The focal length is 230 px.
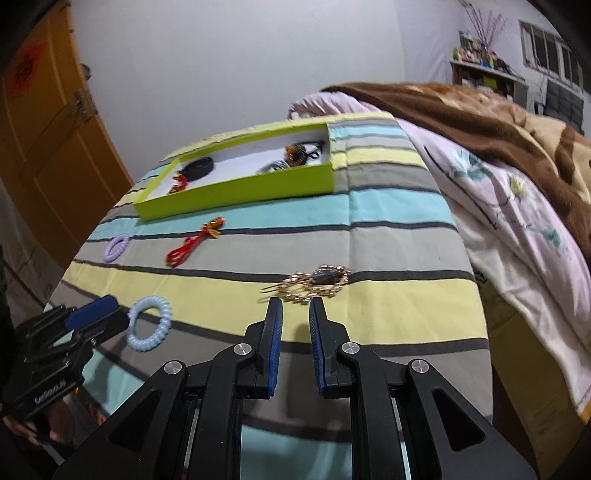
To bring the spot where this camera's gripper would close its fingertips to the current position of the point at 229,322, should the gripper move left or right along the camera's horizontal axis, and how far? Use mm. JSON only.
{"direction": "left", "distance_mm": 46}

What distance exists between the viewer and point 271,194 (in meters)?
0.233

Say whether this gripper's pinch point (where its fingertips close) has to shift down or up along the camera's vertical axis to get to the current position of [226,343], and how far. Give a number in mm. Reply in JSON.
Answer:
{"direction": "down", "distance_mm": 27}

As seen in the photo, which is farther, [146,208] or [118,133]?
[118,133]

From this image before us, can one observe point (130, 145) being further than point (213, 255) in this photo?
Yes

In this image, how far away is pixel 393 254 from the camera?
156mm

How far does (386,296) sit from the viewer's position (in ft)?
0.445

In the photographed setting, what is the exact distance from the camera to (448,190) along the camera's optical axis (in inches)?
12.69

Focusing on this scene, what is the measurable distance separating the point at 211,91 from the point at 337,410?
1.452 metres

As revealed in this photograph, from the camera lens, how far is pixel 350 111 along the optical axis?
509 millimetres

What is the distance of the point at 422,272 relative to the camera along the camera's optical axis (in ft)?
0.457

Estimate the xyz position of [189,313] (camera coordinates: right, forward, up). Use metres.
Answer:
(-0.081, 0.160, -0.051)

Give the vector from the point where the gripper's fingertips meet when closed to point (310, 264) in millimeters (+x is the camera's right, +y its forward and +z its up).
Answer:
(12, 40, 24)

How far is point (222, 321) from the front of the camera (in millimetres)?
150

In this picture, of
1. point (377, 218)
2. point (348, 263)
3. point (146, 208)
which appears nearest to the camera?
point (348, 263)

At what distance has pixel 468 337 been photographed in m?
0.100

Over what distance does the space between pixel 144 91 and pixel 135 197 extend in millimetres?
1092

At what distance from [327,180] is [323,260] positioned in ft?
0.295

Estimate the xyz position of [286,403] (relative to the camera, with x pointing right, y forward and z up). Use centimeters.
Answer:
(-0.4, 10.4, -8.5)

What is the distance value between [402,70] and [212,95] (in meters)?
1.405

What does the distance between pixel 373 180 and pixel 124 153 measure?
1.534m

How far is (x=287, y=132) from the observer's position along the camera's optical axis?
0.321 m

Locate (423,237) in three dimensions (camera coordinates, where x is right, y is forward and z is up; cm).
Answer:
(10.3, 15.9, 0.8)

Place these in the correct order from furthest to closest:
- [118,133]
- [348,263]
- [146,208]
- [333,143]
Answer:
[118,133], [333,143], [146,208], [348,263]

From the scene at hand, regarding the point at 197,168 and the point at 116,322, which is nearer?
the point at 116,322

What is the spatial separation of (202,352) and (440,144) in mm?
481

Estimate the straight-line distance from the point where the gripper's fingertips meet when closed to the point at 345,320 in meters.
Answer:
0.032
